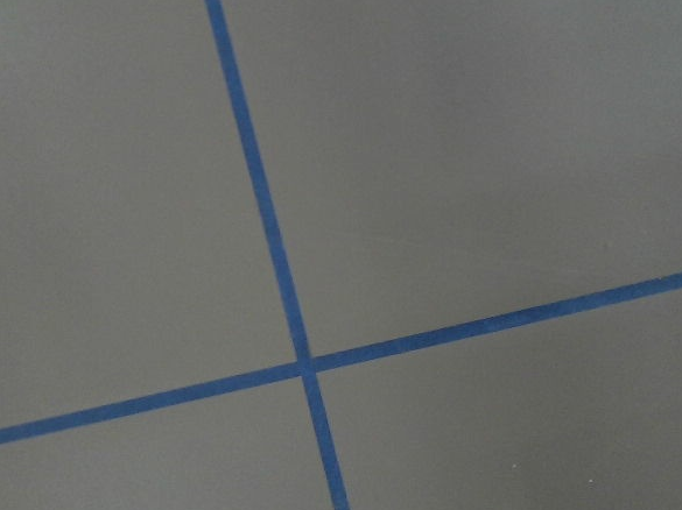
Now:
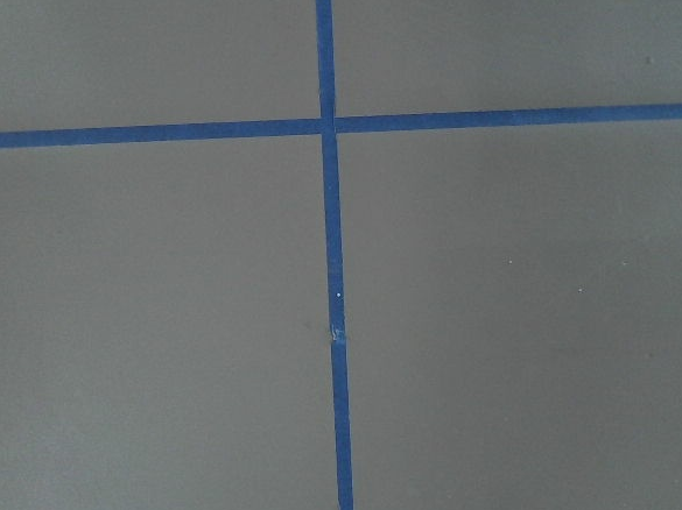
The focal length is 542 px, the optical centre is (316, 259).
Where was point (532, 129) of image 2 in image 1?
[506, 334]
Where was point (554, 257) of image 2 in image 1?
[555, 454]
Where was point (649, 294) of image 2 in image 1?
[659, 471]
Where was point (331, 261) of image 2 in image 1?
[333, 498]
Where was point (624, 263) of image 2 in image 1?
[626, 446]
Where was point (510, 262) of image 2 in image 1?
[511, 466]
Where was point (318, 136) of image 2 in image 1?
[299, 379]
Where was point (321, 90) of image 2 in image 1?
[292, 335]
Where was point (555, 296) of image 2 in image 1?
[564, 491]
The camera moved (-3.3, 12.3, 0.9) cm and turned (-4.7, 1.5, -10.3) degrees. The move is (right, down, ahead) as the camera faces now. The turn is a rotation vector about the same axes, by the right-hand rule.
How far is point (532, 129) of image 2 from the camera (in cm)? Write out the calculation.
In image 1: (506, 334)
Lens distortion: small
Without the rotation = (506, 334) rotated by (4.7, -1.5, 10.3) degrees = (476, 320)
Parallax in y = 320 - 129 = 191 px
Pixels from centre = 320 - 259 = 61 px
Depth = (focal length * move down - pixels from centre * move ahead) / parallax = (542 * 12.3 - 61 * 0.9) / 191 = (6666.6 - 54.9) / 191 = 6611.7 / 191 = 34.6 cm
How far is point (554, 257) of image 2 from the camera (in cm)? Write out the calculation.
In image 1: (555, 454)
Lens distortion: small
Without the rotation = (555, 454) rotated by (4.7, -1.5, 10.3) degrees = (499, 440)
Parallax in y = 440 - 257 = 183 px
Pixels from centre = 440 - 259 = 181 px
Depth = (focal length * move down - pixels from centre * move ahead) / parallax = (542 * 12.3 - 181 * 0.9) / 183 = (6666.6 - 162.9) / 183 = 6503.7 / 183 = 35.5 cm
